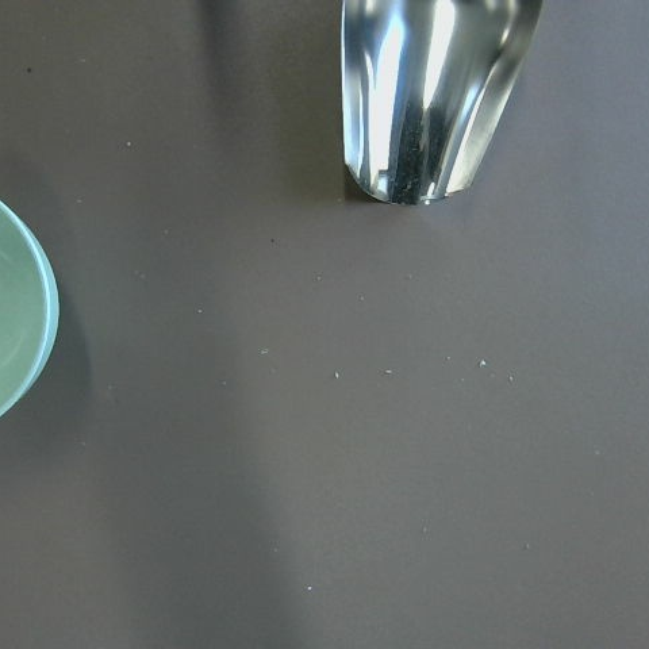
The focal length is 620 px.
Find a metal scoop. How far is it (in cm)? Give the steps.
Pixel: (437, 89)
Edges: (341, 102), (507, 102)
Size in the image = 507 - 341 = 166 px
Physical size ~ 8.6 cm
Depth = focal length * physical size / size in the image = 620 * 8.6 / 166 = 32.1 cm
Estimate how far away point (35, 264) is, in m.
0.349
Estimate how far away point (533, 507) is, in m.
0.350
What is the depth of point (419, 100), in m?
0.324
